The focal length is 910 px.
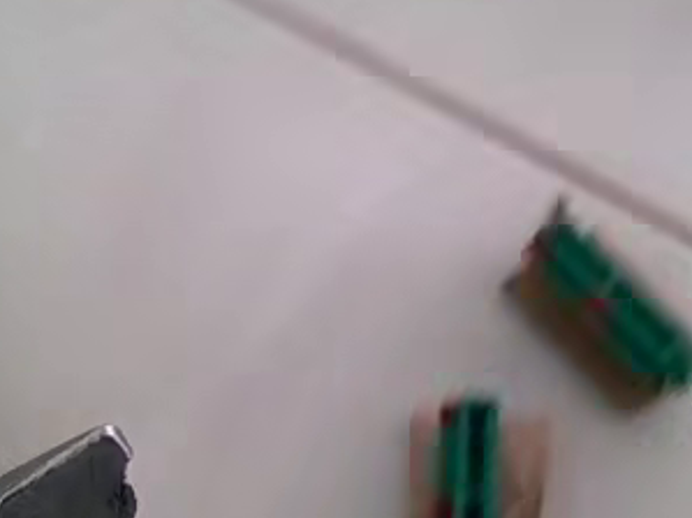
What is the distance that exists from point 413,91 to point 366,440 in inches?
3.99

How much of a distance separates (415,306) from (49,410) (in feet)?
0.271

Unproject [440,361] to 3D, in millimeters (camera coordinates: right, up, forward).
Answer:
(21, -23, 198)

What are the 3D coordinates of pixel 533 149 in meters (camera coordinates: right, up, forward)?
(0.048, 0.028, 0.238)

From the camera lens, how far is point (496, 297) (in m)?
0.209

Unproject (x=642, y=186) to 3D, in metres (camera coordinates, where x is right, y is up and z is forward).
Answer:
(0.075, 0.018, 0.234)

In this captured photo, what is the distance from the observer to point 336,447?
18.6 cm

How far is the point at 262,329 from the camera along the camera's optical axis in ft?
0.658

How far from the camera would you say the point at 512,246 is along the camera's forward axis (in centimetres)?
21.8

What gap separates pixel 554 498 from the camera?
183mm

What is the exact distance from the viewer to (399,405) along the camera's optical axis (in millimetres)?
192

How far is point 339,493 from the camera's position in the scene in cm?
18.0

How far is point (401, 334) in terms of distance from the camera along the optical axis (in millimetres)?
202

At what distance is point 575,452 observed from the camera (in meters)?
0.189
